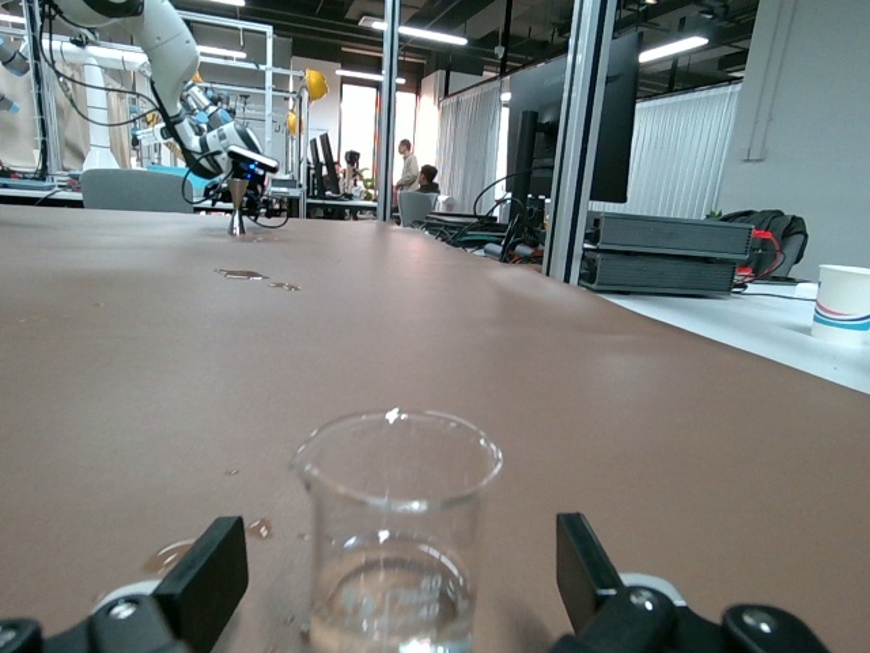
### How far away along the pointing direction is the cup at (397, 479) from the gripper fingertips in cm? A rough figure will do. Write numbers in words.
seven centimetres

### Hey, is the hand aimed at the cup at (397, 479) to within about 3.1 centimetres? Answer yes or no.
yes

